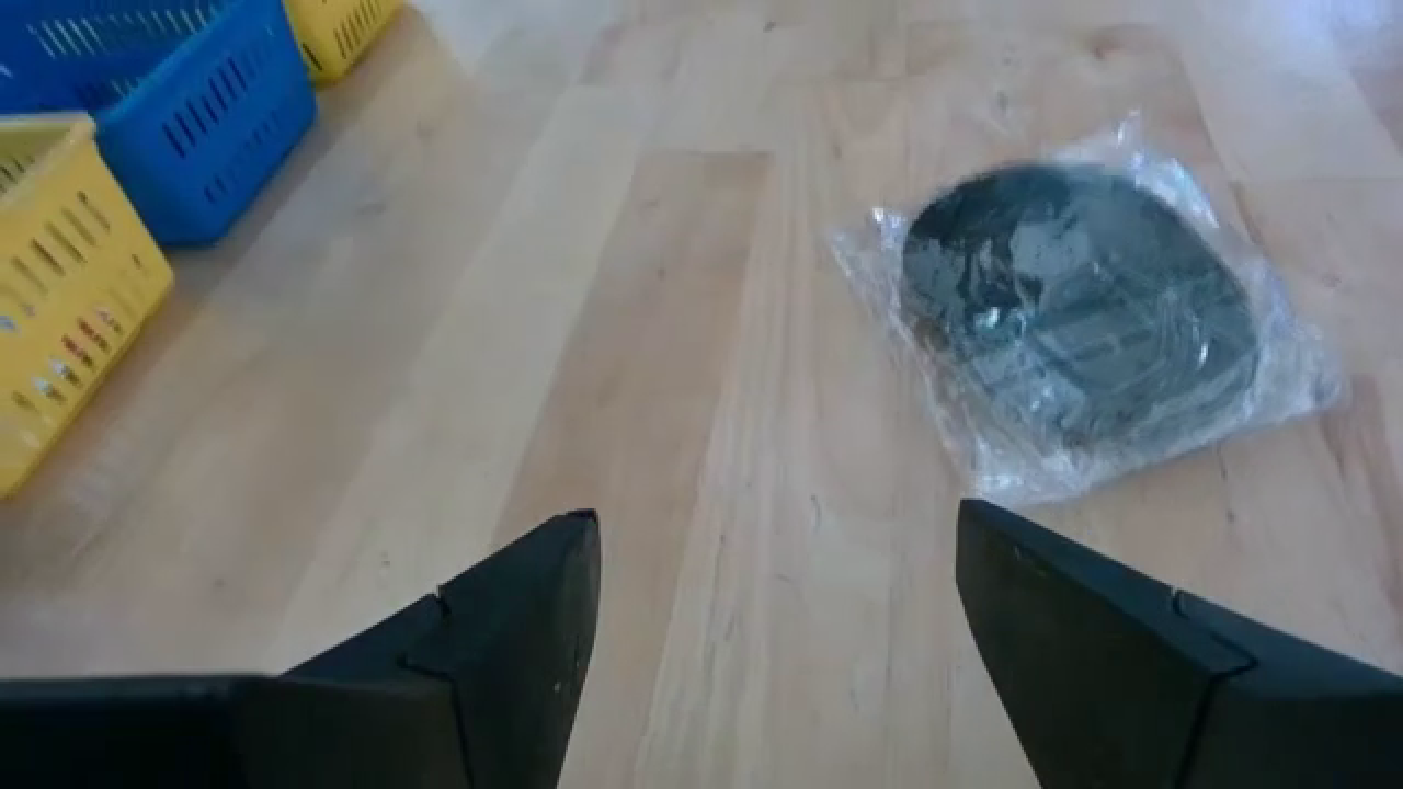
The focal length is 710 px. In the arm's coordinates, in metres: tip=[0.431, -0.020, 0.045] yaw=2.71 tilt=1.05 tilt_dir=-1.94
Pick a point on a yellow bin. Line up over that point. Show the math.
Yellow bin: at (84, 270)
Going straight down, the gripper lands at: (783, 658)
Gap right in the image ~ -0.207 m
Gap up in the image ~ 0.116 m
Image right, in the arm's axes = (cos(yaw), sin(yaw)) = (cos(2.71), sin(2.71)) = (-0.908, 0.418)
Image up, in the arm's axes = (-sin(yaw), cos(yaw)) = (-0.418, -0.908)
Move = gap right * image right + gap up * image up = -0.207 * (-0.908, 0.418) + 0.116 * (-0.418, -0.908) = (0.139, -0.192) m
New position = tip + move = (0.431, -0.020) + (0.139, -0.192) = (0.570, -0.212) m
Length of the move = sqrt(0.139**2 + (-0.192)**2) = 0.237 m
Lined up before moving (within 0.02 m)? 0.237 >= 0.02, so no
